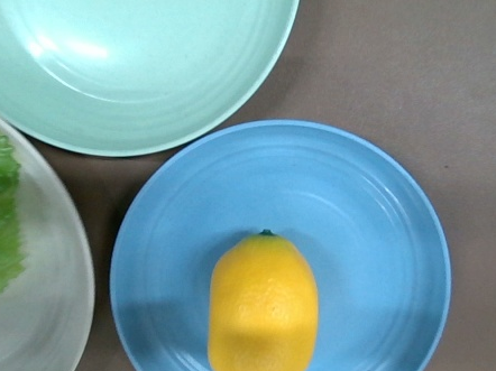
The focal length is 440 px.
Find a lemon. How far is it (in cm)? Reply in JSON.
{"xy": [263, 286], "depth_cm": 21.6}
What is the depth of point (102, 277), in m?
0.271
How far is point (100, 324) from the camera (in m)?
0.278
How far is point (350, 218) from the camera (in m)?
0.258
